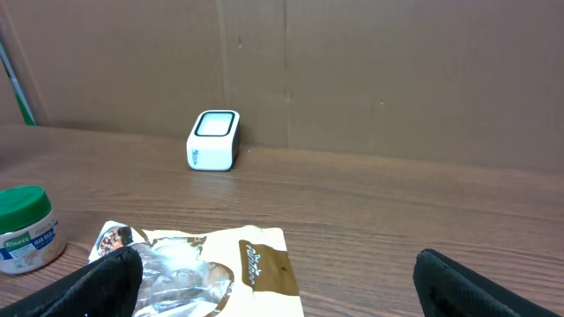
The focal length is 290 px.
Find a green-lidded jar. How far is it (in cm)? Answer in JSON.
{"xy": [32, 237], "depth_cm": 32.2}
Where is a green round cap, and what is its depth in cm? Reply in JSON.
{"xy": [24, 201], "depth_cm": 32.1}
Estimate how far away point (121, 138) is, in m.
0.738
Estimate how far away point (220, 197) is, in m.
0.472
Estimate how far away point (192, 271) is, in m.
0.301
